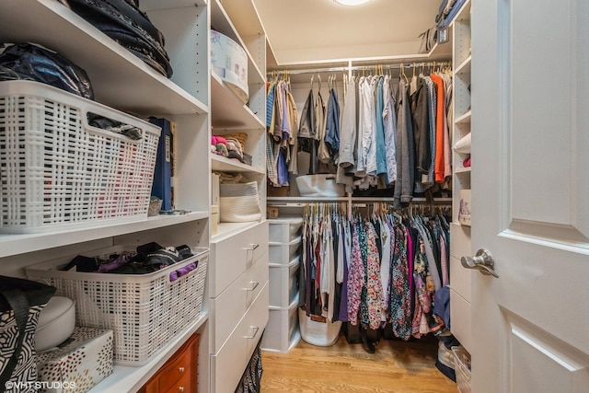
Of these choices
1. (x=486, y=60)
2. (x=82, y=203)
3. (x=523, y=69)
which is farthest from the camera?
(x=486, y=60)

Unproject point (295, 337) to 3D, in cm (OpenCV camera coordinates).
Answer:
(1, 105, 200)

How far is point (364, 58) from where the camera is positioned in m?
1.89

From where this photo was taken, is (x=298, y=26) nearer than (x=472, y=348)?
No

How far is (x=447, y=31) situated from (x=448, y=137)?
0.63m

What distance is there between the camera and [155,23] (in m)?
0.86

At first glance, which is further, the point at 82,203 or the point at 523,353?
the point at 523,353

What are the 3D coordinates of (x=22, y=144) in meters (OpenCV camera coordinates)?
(-0.39, -0.07, 0.39)

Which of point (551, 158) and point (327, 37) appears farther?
point (327, 37)

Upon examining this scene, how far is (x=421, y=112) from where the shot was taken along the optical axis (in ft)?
5.64

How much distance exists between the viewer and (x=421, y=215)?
6.39 ft

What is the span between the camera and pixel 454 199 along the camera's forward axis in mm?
1549

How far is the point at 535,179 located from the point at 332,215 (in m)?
1.46

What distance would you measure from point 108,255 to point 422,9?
86.7 inches

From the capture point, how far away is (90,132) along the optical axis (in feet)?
1.53

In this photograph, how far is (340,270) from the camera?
5.85 feet

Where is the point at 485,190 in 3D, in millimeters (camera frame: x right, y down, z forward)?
(512, -15, 722)

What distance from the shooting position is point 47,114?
1.31 feet

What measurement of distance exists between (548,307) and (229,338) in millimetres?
878

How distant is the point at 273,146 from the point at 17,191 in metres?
1.56

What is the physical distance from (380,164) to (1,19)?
65.8 inches

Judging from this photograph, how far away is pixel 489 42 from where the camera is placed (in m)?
0.70

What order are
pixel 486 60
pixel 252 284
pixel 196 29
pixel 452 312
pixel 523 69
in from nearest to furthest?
pixel 523 69, pixel 486 60, pixel 196 29, pixel 252 284, pixel 452 312
